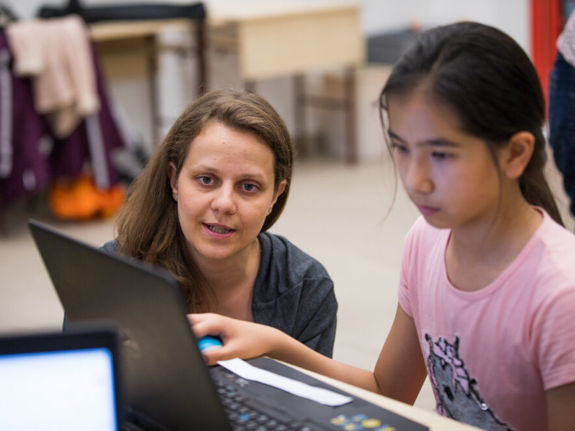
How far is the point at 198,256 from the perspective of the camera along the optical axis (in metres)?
1.36

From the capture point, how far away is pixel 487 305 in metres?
0.99

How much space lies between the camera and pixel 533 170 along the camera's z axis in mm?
1035

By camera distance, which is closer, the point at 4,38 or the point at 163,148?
the point at 163,148

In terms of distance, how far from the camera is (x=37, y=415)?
0.73 metres

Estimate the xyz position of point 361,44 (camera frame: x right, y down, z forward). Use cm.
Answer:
(42, -97, 469)

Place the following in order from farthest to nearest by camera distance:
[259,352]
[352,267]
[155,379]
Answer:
[352,267] > [259,352] > [155,379]

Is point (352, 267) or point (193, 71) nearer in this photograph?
point (352, 267)

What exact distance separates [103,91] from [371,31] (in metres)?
2.29

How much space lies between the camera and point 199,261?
136 cm

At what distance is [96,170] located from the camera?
3.82 meters

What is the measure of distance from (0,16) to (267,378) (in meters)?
3.77

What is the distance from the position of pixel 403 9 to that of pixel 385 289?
3.06m

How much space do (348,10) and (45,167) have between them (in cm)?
190

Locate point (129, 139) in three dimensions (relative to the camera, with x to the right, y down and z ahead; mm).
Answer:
(-910, -435, 4703)

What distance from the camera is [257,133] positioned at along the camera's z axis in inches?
50.8

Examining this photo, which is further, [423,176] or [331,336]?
[331,336]

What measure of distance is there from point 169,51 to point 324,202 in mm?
1430

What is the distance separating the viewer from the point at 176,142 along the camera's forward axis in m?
1.34

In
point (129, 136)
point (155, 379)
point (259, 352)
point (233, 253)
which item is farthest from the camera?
point (129, 136)

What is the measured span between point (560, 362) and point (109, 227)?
3.16 m

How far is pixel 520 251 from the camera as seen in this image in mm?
983

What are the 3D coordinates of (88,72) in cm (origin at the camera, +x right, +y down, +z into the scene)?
(-90, -65, 369)
